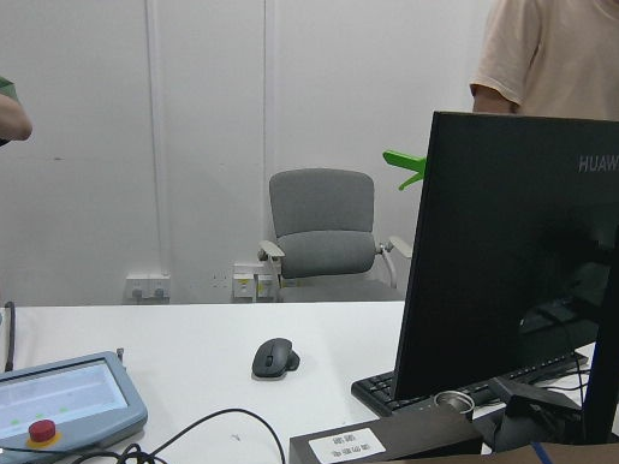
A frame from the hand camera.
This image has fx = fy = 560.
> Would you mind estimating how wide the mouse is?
74 millimeters
